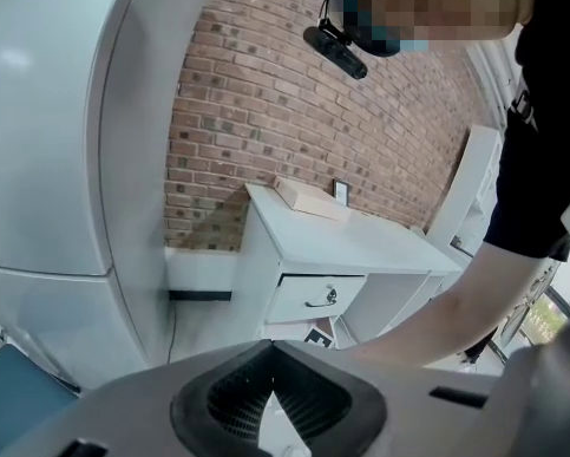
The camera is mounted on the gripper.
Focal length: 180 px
distance from camera to the white cabinet at <342, 240>?
A: 112.7 cm
B: 25.4 cm
C: 53.5 cm
C
Say how far the spot at <103, 228> is from the brick wall at <266, 110>.
A: 18.8 cm
B: 9.4 cm
C: 74.8 cm
D: 37.5 cm
C
Which lies at a shorter distance from the camera: the spot at <417, 148> or the brick wall at <266, 110>?
A: the spot at <417, 148>
B: the brick wall at <266, 110>
B
